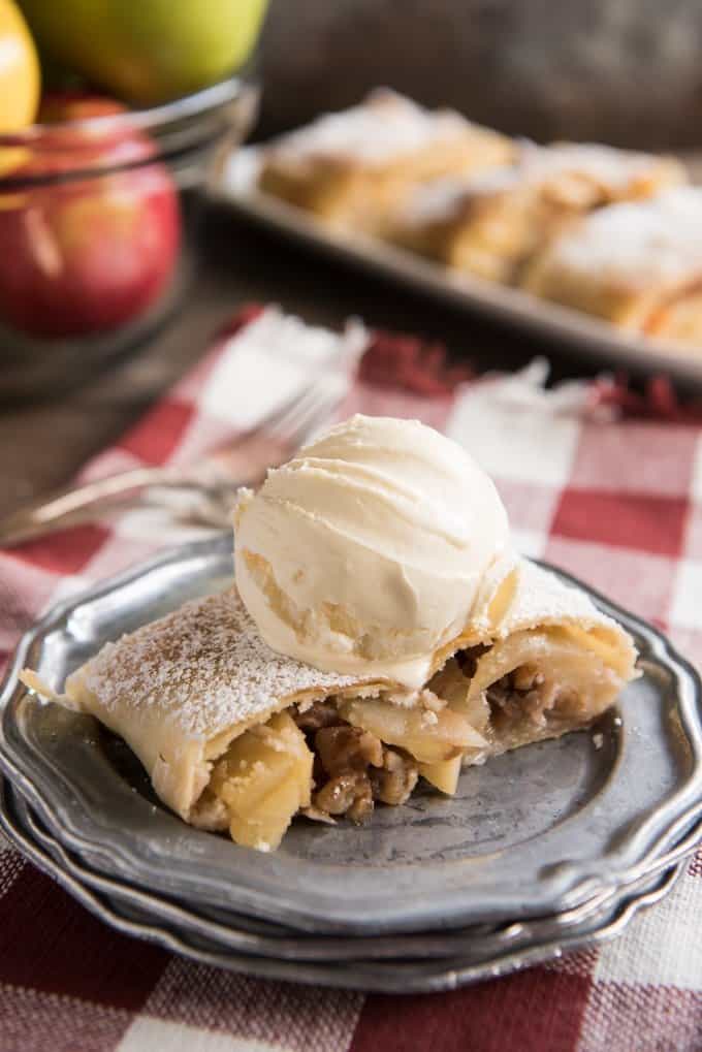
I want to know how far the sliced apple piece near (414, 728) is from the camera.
~0.46 m
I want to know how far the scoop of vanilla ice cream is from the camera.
~0.46 m
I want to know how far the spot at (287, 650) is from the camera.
~0.46 m
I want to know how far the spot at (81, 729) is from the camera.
~0.46 m
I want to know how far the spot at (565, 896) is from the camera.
~0.41 m
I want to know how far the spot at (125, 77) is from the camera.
~0.67 m
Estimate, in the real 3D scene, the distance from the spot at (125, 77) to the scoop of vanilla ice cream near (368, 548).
~0.27 m
